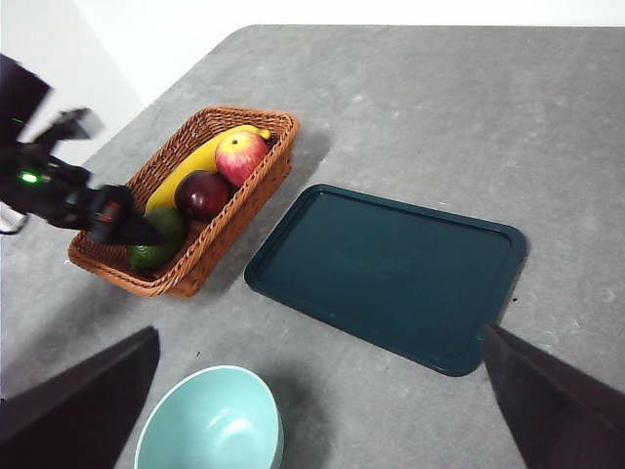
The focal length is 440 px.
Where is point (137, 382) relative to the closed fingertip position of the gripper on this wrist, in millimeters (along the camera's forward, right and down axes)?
(-13, -46, 7)

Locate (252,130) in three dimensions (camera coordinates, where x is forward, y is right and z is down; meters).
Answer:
(0.581, -0.090, -0.136)

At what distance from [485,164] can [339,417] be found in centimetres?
32.4

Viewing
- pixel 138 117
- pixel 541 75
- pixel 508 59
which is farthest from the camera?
pixel 138 117

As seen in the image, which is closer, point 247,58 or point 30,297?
point 30,297

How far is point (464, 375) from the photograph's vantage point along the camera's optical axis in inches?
14.42

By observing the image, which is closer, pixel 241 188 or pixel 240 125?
pixel 241 188

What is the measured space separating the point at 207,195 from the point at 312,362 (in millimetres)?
239

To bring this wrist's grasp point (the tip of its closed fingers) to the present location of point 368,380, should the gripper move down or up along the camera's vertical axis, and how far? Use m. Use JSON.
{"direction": "down", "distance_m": 0.100}

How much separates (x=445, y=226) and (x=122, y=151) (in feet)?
1.915

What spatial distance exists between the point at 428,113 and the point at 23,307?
59.9 centimetres

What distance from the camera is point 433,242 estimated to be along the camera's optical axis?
0.457 m

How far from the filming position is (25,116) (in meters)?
0.383

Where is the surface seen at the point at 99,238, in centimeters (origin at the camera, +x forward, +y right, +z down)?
(42.3, -21.2, 0.6)

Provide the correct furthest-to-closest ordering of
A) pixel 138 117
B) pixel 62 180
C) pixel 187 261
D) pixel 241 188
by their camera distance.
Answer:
pixel 138 117, pixel 241 188, pixel 187 261, pixel 62 180

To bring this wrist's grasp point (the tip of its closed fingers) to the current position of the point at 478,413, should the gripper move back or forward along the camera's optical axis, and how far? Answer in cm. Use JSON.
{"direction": "forward", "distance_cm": 22.3}

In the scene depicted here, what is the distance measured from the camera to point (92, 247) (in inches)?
21.63

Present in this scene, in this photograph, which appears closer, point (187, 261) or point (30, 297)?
point (187, 261)

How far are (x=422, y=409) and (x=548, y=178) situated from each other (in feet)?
0.924

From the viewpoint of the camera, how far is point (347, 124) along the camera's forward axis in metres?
0.640

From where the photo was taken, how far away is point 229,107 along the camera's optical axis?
0.638 metres

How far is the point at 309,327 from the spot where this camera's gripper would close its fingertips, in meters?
0.322

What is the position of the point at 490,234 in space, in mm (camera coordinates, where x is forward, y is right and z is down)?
(443, 171, 2)

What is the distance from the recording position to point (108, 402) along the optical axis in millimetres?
98

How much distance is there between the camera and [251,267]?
0.503 meters

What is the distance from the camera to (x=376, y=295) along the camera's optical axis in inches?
17.19

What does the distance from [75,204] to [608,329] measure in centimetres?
47.2
